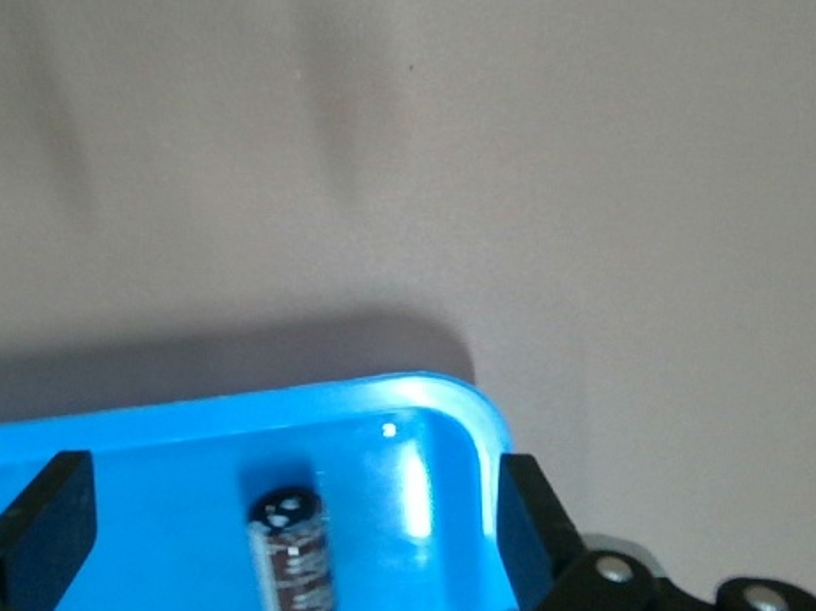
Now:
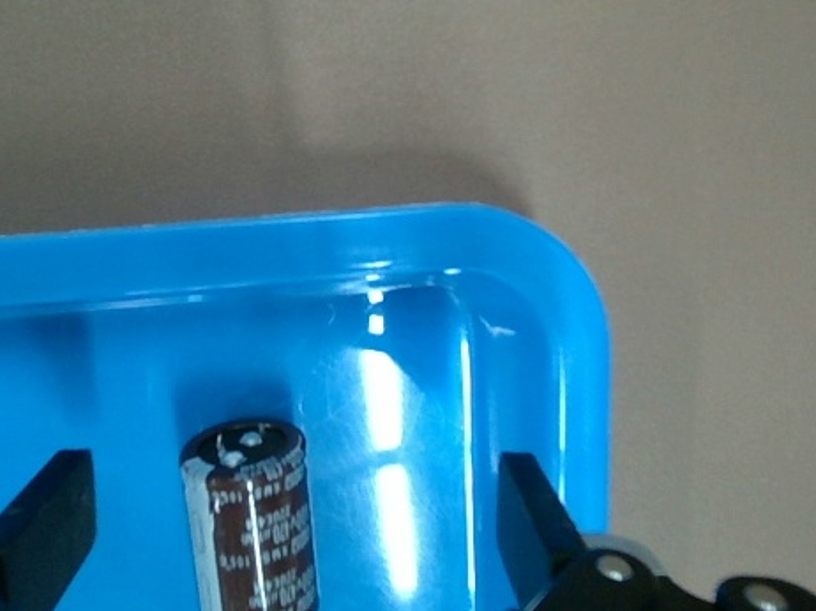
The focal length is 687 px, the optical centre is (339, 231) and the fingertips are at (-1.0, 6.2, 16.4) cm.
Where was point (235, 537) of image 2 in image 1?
[283, 570]
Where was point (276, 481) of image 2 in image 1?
[307, 536]
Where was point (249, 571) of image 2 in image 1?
[292, 589]
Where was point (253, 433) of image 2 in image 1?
[289, 500]
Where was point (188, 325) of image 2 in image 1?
[248, 441]
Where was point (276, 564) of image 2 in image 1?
[309, 584]
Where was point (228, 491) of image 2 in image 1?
[278, 544]
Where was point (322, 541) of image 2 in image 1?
[338, 567]
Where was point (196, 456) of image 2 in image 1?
[256, 519]
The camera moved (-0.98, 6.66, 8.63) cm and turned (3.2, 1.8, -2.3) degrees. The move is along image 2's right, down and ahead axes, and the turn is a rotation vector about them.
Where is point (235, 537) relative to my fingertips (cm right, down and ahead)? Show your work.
Same point in image 1: (283, 570)
Lens distortion: small
With the camera's turn undone = (283, 570) rotated by (-3.2, -1.8, 2.3) degrees = (244, 617)
Parallax in y = 617 − 537 = 80 px
Pixels from centre = 617 − 231 = 386 px
Depth = (focal length × move down − pixels from centre × move ahead) ÷ parallax = (687 × 6.66 − 386 × 8.63) ÷ 80 = (4575.42 − 3331.18) ÷ 80 = 1244.24 ÷ 80 = 15.6 cm
Right of the camera = (x − centre x) × depth ÷ focal length = (235 − 339) × 15.6 ÷ 687 = -2.4 cm
Down from the camera = (y − centre y) × depth ÷ focal length = (537 − 231) × 15.6 ÷ 687 = 6.9 cm
Offset = (right, down, depth) − fingertips = (-2.4, 6.9, 15.6) − (-1.0, 6.2, 16.4) = (-1.4, 0.7, -0.8) cm
If I closed now, would that point be between the fingertips? yes
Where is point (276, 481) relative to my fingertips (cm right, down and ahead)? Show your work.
Same point in image 1: (307, 536)
Lens distortion: small
With the camera's turn undone = (307, 536) rotated by (-3.2, -1.8, 2.3) degrees = (271, 582)
Parallax in y = 582 − 481 = 101 px
Pixels from centre = 582 − 231 = 351 px
Depth = (focal length × move down − pixels from centre × move ahead) ÷ parallax = (687 × 6.66 − 351 × 8.63) ÷ 101 = (4575.42 − 3029.13) ÷ 101 = 1546.29 ÷ 101 = 15.3 cm
Right of the camera = (x − centre x) × depth ÷ focal length = (276 − 339) × 15.3 ÷ 687 = -1.4 cm
Down from the camera = (y − centre y) × depth ÷ focal length = (481 − 231) × 15.3 ÷ 687 = 5.6 cm
Offset = (right, down, depth) − fingertips = (-1.4, 5.6, 15.3) − (-1.0, 6.2, 16.4) = (-0.4, -0.6, -1.1) cm
If I closed now, would that point be between the fingertips? yes
